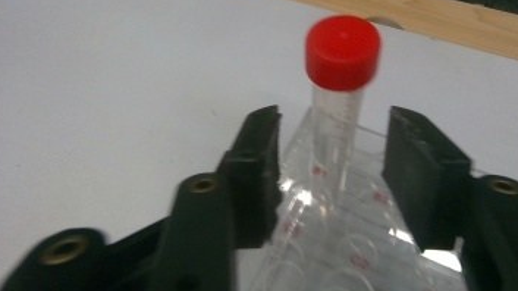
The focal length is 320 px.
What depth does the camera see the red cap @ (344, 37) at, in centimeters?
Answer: 8.4
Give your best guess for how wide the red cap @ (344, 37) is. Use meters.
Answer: 0.019
